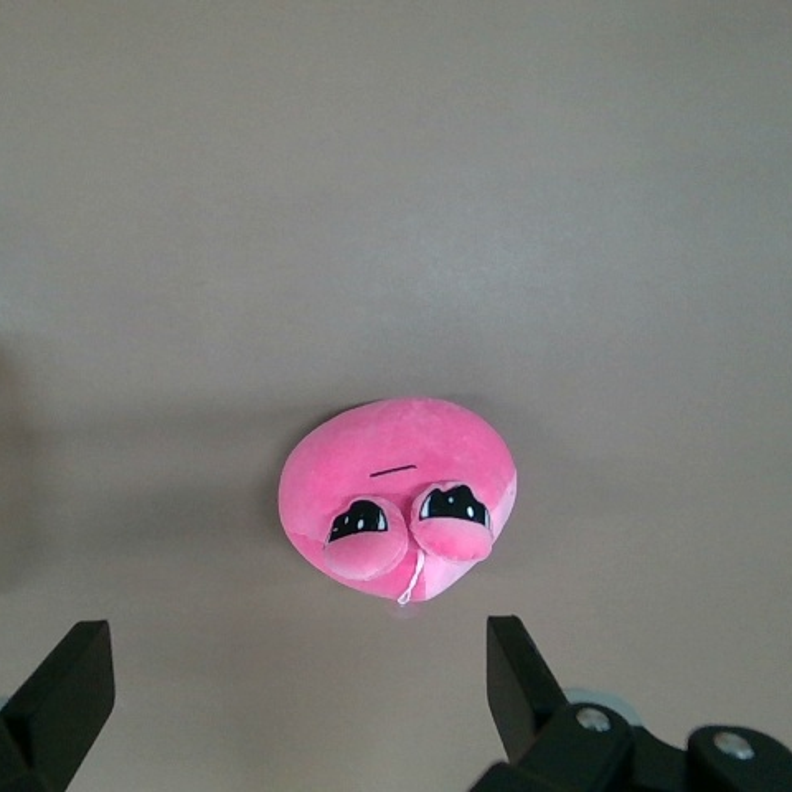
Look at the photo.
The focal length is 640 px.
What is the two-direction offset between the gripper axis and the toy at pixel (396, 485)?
right: 5.2 centimeters / down: 3.6 centimeters

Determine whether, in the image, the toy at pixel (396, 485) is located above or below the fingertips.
above

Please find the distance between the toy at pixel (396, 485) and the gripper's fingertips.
29.5 centimeters

